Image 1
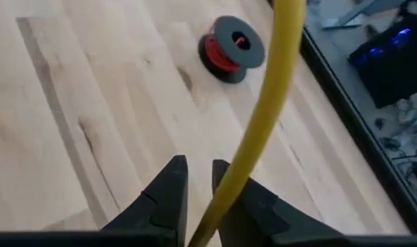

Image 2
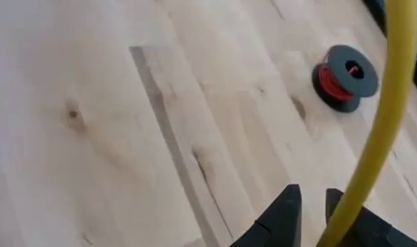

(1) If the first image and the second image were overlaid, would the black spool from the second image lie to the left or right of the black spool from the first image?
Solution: right
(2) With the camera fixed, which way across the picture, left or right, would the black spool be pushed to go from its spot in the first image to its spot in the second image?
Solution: right
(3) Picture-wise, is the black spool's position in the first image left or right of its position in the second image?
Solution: left
